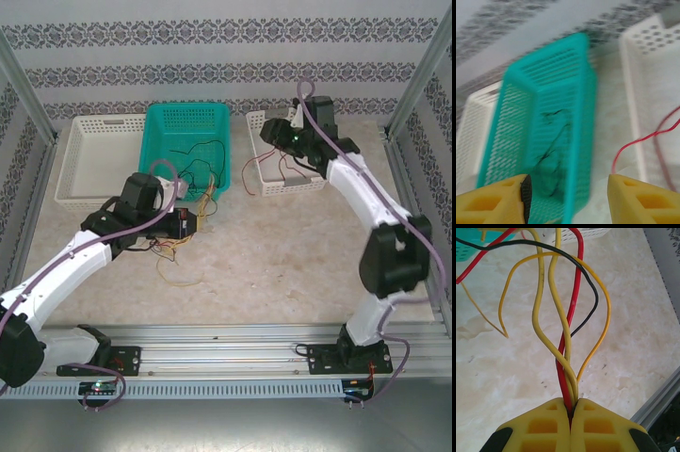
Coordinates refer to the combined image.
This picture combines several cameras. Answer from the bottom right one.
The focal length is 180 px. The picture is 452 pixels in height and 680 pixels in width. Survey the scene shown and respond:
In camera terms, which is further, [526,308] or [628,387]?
[628,387]

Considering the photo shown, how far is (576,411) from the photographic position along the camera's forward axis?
0.07m

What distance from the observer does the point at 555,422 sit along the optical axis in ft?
0.23

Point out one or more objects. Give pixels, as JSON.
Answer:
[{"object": "cables", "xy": [567, 351]}]

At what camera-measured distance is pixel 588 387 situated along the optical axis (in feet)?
1.12

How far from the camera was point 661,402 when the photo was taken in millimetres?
463

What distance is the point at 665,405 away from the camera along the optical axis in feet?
1.51

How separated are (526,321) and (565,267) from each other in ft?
0.49

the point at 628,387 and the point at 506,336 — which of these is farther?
the point at 628,387

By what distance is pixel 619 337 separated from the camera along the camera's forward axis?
419mm

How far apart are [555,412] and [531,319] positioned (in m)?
0.24

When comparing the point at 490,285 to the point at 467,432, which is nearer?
the point at 467,432

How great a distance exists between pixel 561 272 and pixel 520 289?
0.329 ft

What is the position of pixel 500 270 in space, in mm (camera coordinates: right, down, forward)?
(-107, -110, 292)

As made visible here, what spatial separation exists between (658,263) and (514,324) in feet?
2.00

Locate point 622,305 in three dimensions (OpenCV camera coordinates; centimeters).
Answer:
(13.5, -8.5, 45.0)

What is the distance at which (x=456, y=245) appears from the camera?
20.0 cm

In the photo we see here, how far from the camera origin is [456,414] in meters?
0.22
